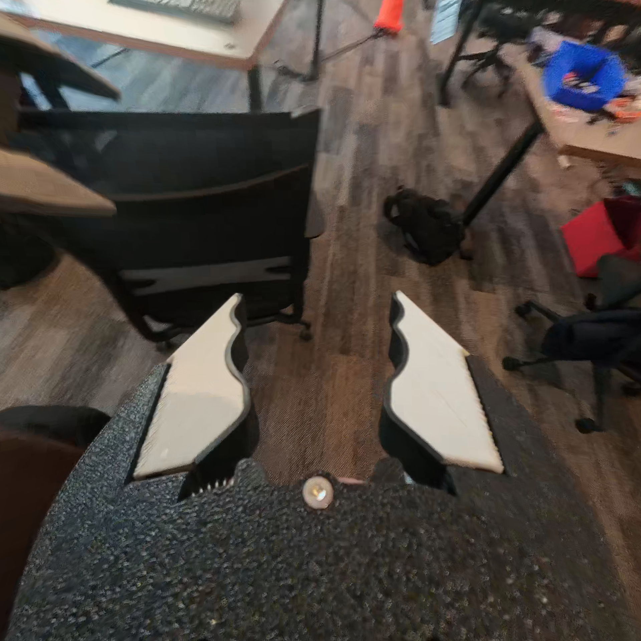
- depth check: the spot at (x=626, y=199) beyond the spot at (x=573, y=173)?
a. Yes
b. No
- b.
- Given the spot at (x=618, y=225) and the spot at (x=11, y=579), return the one closer to the camera.
a. the spot at (x=618, y=225)
b. the spot at (x=11, y=579)
- b.
- Can you tell how far the spot at (x=2, y=494) is from the camera?
a. 0.192 m
b. 0.096 m
- a.
- Of the spot at (x=9, y=247) and the spot at (x=97, y=249), which lies nearer to the camera?
a. the spot at (x=9, y=247)
b. the spot at (x=97, y=249)
- b.
- need distance the spot at (x=11, y=579) to the spot at (x=573, y=173)
a. 6.445 m
b. 3.277 m
c. 12.675 m
- b.
